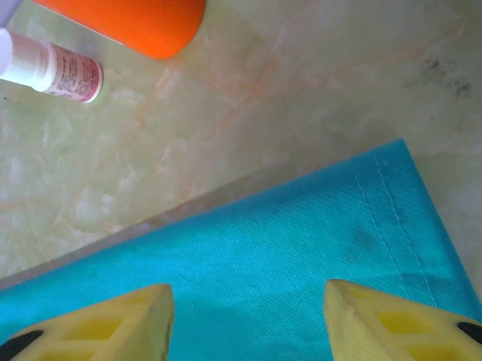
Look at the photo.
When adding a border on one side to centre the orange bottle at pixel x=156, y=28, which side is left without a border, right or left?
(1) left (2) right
(2)
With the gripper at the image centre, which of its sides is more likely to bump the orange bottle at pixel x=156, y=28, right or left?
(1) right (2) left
(2)
